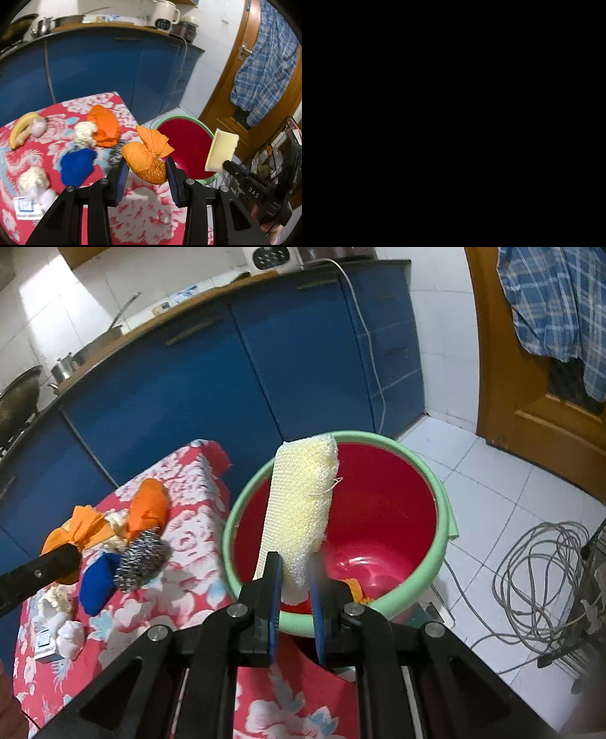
farther object (the spot at (514, 493) | the pale yellow sponge near (303, 504)) = spot at (514, 493)
spatial distance the bucket near (442, 508) to the napkin near (78, 527) (mm) = 306
the spot at (198, 303) / the spot at (246, 707) distance (mm) = 684
closest between the bucket near (442, 508) and the spot at (92, 445) = bucket near (442, 508)
Euclidean distance the spot at (514, 493) to the spot at (271, 372) (mm) = 938
